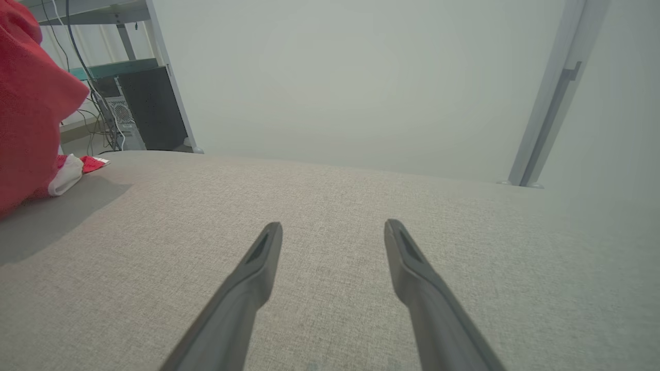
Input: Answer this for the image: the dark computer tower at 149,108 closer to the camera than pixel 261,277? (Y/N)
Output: N
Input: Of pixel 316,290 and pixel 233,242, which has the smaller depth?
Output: pixel 316,290
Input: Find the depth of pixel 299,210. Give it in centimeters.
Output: Its depth is about 27.6 centimetres.
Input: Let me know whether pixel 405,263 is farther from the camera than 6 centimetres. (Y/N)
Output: Y
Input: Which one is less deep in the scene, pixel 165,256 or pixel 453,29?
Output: That would be pixel 165,256.
